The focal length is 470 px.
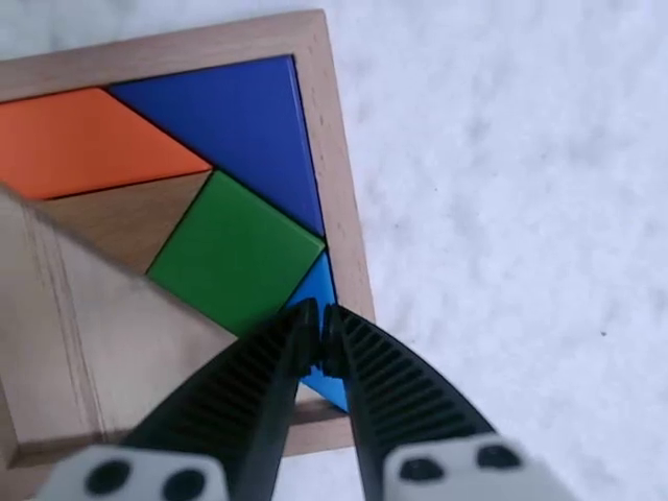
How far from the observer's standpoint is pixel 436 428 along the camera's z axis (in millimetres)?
87

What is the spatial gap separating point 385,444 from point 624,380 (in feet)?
0.346

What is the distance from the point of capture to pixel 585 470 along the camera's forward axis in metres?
0.153

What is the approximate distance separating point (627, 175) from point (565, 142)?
0.072ft

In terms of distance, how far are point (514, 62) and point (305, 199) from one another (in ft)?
0.239

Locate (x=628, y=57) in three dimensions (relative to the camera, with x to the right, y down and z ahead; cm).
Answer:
(8.4, -5.7, 13.8)

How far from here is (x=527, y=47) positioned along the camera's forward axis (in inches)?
5.39

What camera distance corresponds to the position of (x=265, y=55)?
0.127 m

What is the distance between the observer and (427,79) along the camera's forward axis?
0.137 metres

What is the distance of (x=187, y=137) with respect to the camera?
12.8 centimetres

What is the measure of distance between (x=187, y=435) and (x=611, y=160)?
0.447ft

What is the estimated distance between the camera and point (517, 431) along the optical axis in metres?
0.150

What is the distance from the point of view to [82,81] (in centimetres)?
12.6

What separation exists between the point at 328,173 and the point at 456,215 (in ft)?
0.135

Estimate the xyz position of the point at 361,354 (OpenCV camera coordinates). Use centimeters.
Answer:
(0.4, 2.4, 11.0)

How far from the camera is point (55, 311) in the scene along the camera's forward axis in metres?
0.140

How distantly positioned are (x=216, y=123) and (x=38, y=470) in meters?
0.116

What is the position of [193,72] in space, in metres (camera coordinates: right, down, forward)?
(-0.040, -0.048, 0.126)
